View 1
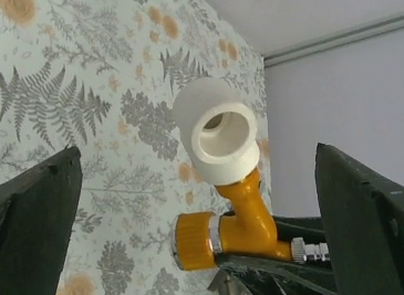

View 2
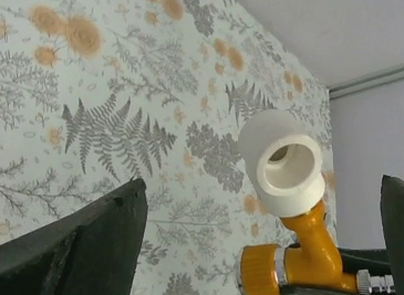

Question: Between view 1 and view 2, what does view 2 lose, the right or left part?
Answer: right

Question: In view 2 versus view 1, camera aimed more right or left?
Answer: left

